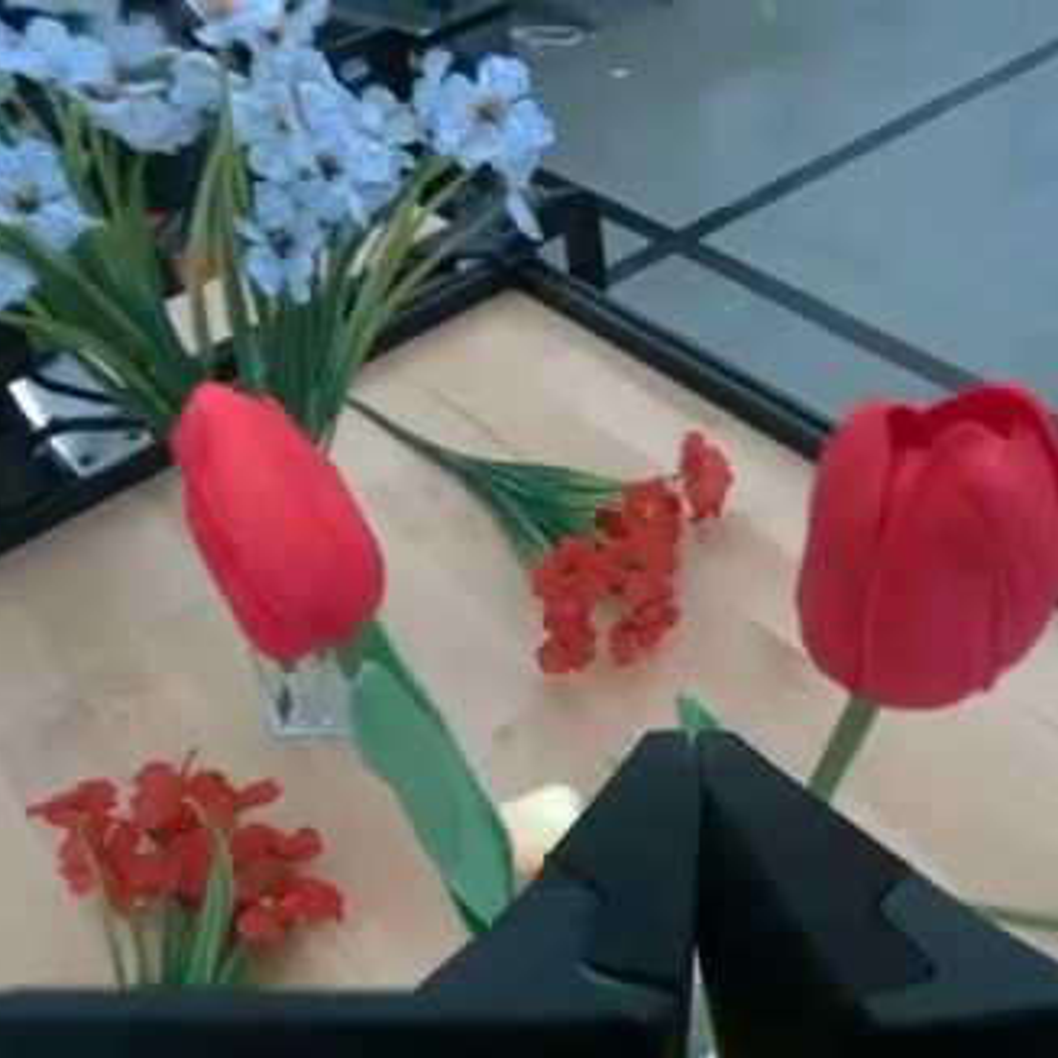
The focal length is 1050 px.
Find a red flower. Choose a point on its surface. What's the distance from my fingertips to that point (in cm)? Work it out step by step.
Where the fingertips would meet: at (704, 769), depth: about 10.9 cm
Red flower: at (943, 496), depth: about 12.3 cm
Ahead = object depth - fingertip depth = 12.3 - 10.9 = 1.4 cm
Right of the fingertips: about 3.0 cm
Down from the fingertips: about -3.0 cm
Distance = sqrt(ahead^2 + right^2 + down^2) = sqrt(1.4^2 + 3.0^2 + (-3.0)^2) = 4.5 cm
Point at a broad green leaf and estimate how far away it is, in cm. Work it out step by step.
Location: (412, 755)
Edges: (401, 806), (467, 764)
Size in pixels = sqrt((467 - 401)^2 + (806 - 764)^2) = 78 px
True size: about 1.4 cm
Depth = focal length * true size / size in pixels = 1050 * 1.4 / 78 = 18.8 cm
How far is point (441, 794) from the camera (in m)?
0.187
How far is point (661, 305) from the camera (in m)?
2.348
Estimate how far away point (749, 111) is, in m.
2.977
